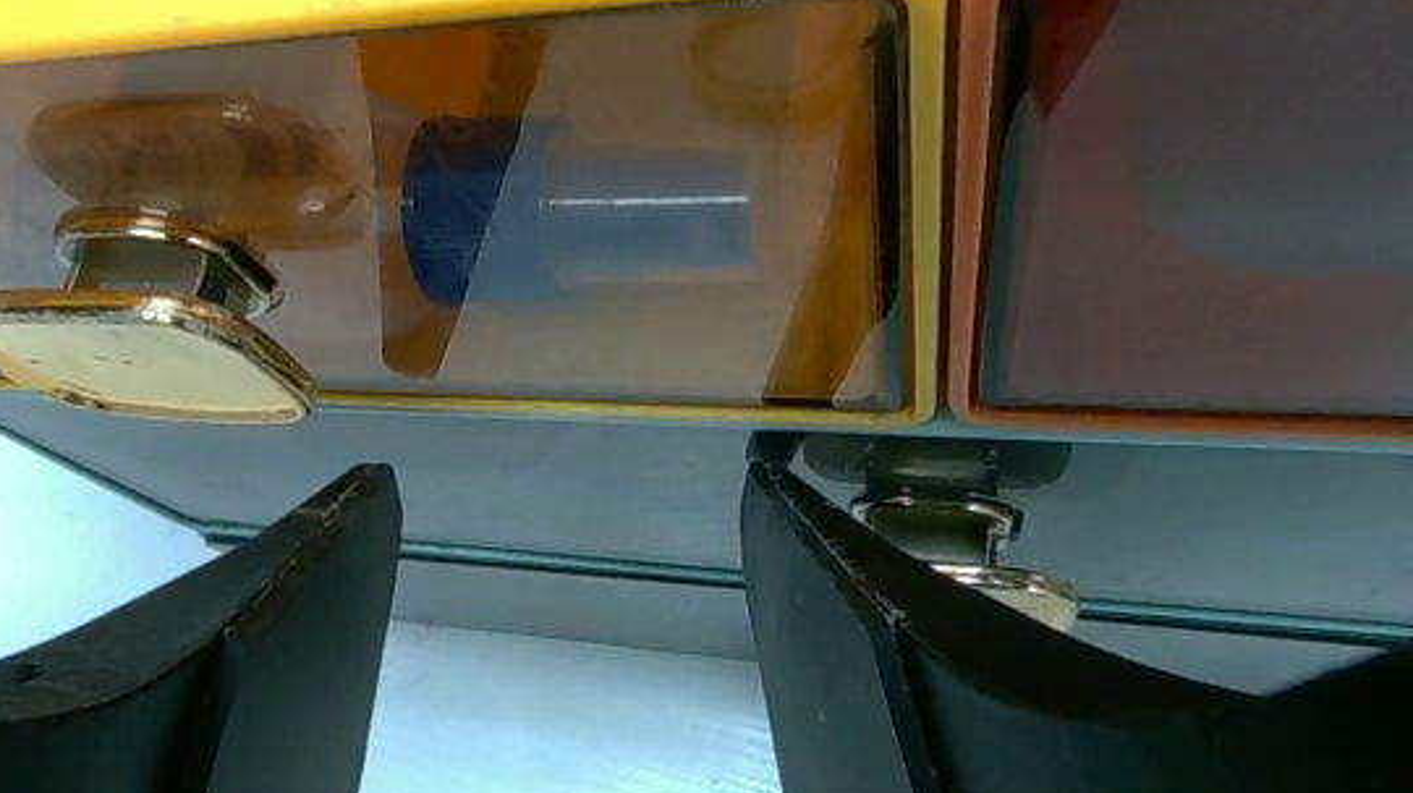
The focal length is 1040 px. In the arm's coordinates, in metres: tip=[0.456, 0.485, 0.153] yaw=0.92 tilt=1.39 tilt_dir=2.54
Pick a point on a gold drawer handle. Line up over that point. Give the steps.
Gold drawer handle: pixel (142, 336)
Going straight down, the gripper lands at: (566, 488)
Offset right in the image ~ -0.028 m
Offset up in the image ~ -0.003 m
Image right, in the arm's axes = (cos(yaw), sin(yaw)) = (cos(0.92), sin(0.92)) = (0.606, 0.796)
Image up, in the arm's axes = (-sin(yaw), cos(yaw)) = (-0.796, 0.606)
Move = offset right * image right + offset up * image up = -0.028 * (0.606, 0.796) + (-0.003) * (-0.796, 0.606) = (-0.015, -0.024) m
Goal = tip + move = (0.456, 0.485) + (-0.015, -0.024) = (0.441, 0.461) m
Length of the move = sqrt((-0.015)**2 + (-0.024)**2) = 0.028 m
Lined up before the move (within 0.02 m)? 0.028 >= 0.02, so no
